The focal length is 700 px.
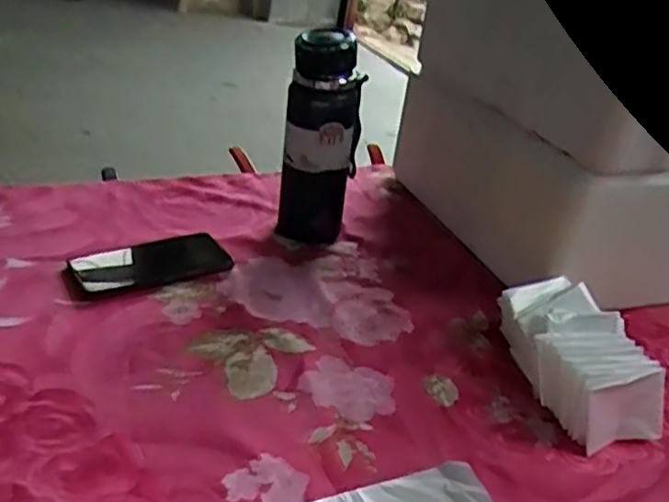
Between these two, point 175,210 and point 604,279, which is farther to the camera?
point 175,210

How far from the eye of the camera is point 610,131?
653 mm

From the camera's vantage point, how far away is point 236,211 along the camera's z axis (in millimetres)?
846

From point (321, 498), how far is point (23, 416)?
0.791 feet

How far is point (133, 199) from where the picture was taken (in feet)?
2.704

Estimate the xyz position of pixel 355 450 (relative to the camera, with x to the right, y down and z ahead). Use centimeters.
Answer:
(1.7, 16.1, 56.8)

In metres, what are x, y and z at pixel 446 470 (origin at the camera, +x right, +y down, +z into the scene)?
(0.087, 0.171, 0.547)

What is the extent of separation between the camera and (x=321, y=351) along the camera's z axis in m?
0.665

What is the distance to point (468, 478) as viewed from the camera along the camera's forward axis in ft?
1.771

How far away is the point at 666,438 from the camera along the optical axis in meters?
0.624

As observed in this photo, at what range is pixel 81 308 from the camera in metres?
0.678

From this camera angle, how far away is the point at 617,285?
0.778 meters

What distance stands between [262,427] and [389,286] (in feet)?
0.824

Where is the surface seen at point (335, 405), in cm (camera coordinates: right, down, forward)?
(0.1, 13.3, 60.3)

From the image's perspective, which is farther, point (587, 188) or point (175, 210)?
point (175, 210)

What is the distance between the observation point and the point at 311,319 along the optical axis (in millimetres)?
703

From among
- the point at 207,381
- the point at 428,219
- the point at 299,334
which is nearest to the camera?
the point at 207,381

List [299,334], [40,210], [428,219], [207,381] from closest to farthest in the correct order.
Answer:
1. [207,381]
2. [299,334]
3. [40,210]
4. [428,219]

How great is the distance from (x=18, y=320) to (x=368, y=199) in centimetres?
46.0

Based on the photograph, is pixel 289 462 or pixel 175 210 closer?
pixel 289 462

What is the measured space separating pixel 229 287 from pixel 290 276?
0.067 meters

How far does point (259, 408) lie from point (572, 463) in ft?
0.870

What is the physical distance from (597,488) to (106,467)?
385 mm
